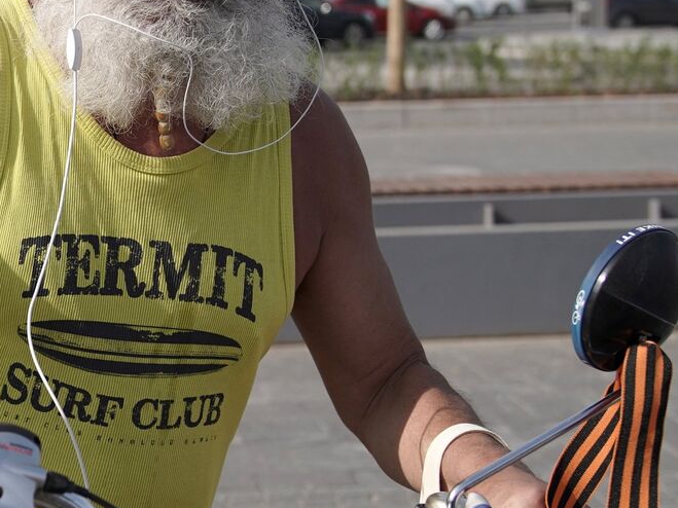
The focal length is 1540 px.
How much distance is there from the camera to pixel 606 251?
1.88 meters

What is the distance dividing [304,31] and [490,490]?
0.74 metres

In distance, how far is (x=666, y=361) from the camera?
1838 mm

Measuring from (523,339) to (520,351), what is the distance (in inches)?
9.2

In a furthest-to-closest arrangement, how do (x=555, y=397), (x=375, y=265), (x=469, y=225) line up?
(x=469, y=225) > (x=555, y=397) > (x=375, y=265)

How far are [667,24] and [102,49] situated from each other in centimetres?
4419

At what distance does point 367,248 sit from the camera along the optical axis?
2307mm

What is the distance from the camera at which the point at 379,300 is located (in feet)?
7.54

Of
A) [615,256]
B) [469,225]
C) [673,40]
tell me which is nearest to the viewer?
[615,256]

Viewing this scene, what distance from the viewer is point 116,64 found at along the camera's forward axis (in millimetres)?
2007

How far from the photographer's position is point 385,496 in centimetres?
546

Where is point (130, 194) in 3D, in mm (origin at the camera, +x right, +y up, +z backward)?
(-278, 79, -2030)

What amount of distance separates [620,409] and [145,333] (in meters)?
0.61

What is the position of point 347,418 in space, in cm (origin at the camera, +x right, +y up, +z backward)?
(1, -25, -237)

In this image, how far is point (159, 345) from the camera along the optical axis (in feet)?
6.63

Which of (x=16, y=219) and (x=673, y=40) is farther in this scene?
(x=673, y=40)

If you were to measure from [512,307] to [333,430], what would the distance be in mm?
1856

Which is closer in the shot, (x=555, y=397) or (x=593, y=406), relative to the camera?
(x=593, y=406)

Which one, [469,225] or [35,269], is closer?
[35,269]

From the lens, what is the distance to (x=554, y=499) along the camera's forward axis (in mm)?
1946

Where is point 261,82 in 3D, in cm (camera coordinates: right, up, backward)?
(-11, 24, -213)

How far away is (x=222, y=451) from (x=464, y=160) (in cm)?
1286

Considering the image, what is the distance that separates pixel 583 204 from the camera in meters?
8.88
